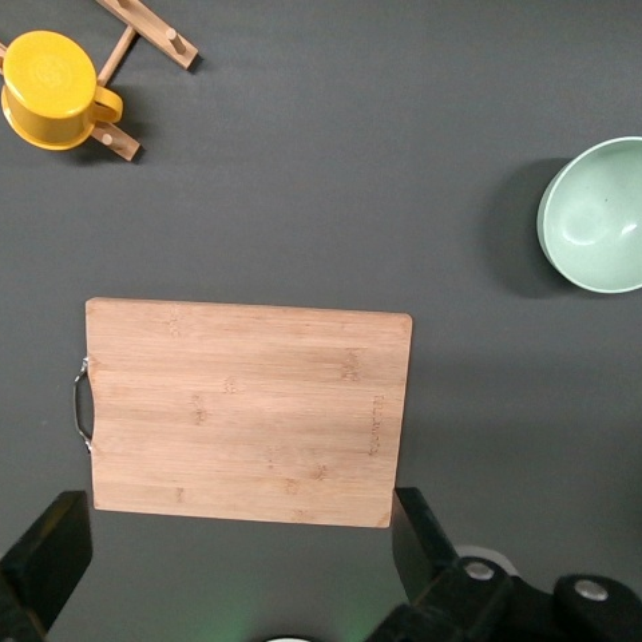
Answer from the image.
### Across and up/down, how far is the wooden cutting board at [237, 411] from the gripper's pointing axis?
left 3.0 cm, down 6.0 cm

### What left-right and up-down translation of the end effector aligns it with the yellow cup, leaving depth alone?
left 16.1 cm, up 21.5 cm

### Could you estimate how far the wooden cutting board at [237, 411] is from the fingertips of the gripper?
roughly 38.2 cm

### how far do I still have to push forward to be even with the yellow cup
roughly 24.9 cm

